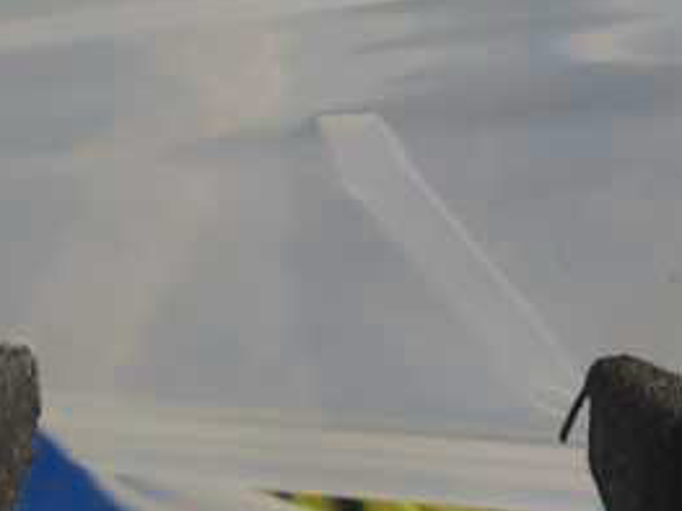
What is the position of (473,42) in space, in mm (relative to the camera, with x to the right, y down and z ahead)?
(28, -46, 359)

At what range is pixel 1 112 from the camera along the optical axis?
342mm

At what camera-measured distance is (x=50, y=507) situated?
0.327 meters

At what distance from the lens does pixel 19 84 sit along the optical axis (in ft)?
1.129

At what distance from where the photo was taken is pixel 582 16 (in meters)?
0.363

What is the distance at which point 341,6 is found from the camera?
0.359 m

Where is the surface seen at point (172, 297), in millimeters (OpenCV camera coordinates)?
(-33, 8, 327)

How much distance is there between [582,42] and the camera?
0.361 metres

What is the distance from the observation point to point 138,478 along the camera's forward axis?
0.256 m

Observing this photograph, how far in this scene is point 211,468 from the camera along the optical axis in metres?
0.263

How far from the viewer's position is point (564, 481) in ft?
0.815
